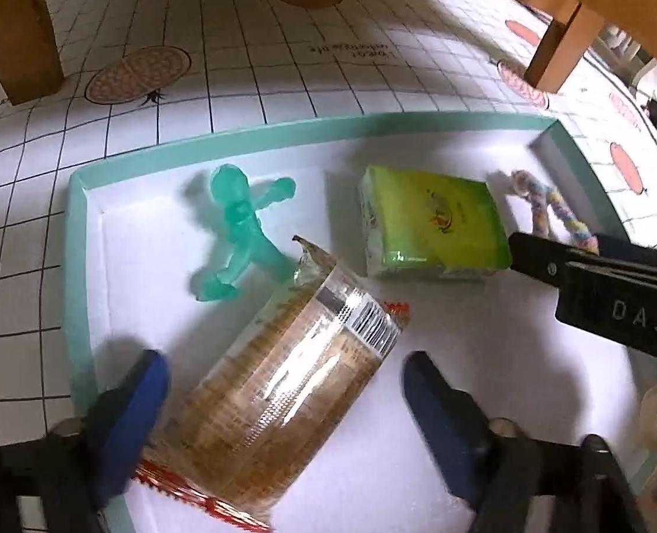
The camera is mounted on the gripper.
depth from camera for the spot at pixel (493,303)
164 mm
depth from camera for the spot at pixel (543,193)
189 mm
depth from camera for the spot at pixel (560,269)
134 mm
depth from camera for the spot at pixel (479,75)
259 mm
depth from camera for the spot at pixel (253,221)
139 mm
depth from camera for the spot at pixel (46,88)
161 mm
